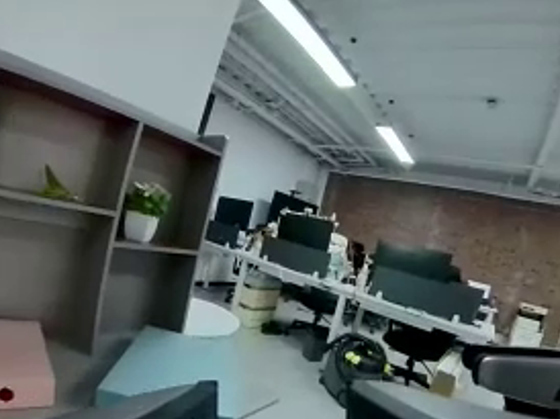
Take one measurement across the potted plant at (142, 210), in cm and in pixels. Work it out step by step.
Actual span ≈ 15.0 cm
Endpoints: (128, 239), (156, 184)
Span in the image = √((156 - 128)² + (239 - 184)²) = 62 px
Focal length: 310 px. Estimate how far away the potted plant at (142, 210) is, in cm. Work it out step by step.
Distance from the camera = focal length · actual span / span in the image = 310 · 15.0 / 62 = 75.0 cm
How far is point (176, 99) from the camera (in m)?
0.804
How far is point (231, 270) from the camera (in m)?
4.652
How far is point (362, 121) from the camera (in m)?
3.975
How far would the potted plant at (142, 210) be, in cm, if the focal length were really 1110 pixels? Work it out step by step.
Distance from the camera = focal length · actual span / span in the image = 1110 · 15.0 / 62 = 268.5 cm
